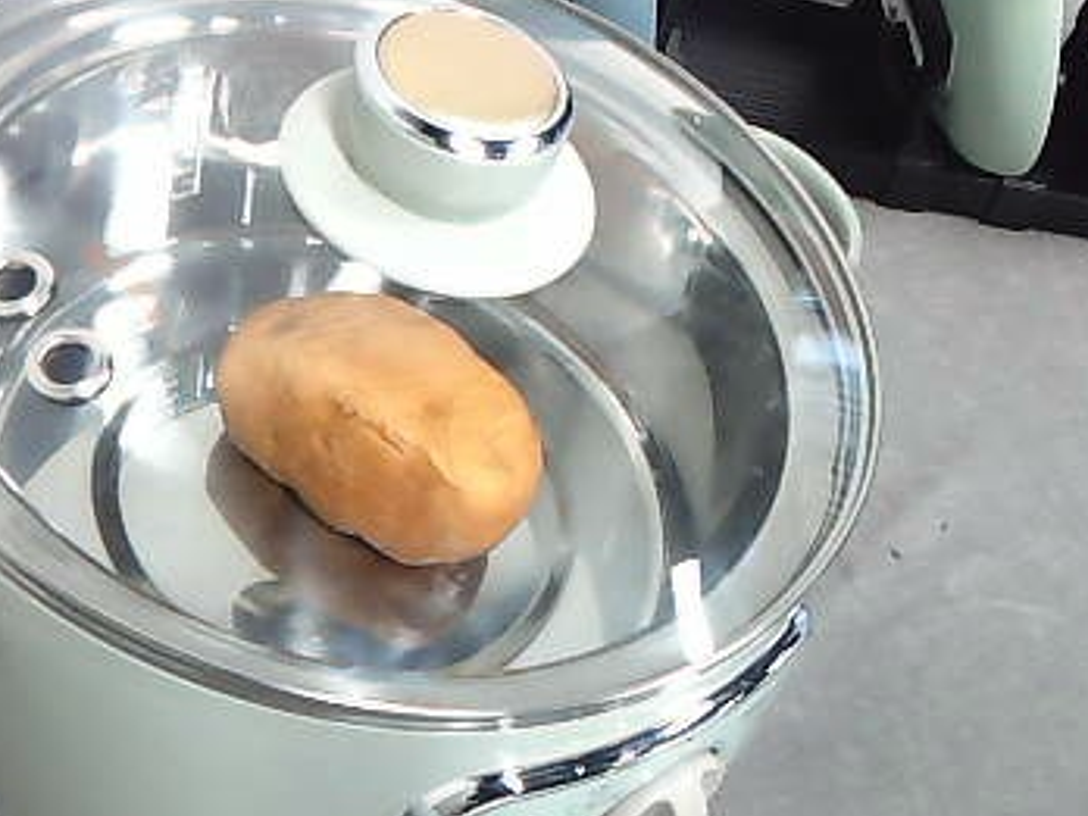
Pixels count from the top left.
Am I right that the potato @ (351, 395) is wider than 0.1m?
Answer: No.
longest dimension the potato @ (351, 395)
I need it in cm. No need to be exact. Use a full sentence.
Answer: The longest visible dimension of the potato @ (351, 395) is 9cm.
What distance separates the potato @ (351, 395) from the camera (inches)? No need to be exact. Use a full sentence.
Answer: The range from the camera to the potato @ (351, 395) is 14in.
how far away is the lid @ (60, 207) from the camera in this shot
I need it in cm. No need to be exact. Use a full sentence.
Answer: Along the camera's viewing axis, the lid @ (60, 207) is 37cm out.
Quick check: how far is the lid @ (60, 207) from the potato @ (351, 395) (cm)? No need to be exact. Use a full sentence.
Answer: The potato @ (351, 395) lies at a distance from the lid @ (60, 207) of about 9cm.
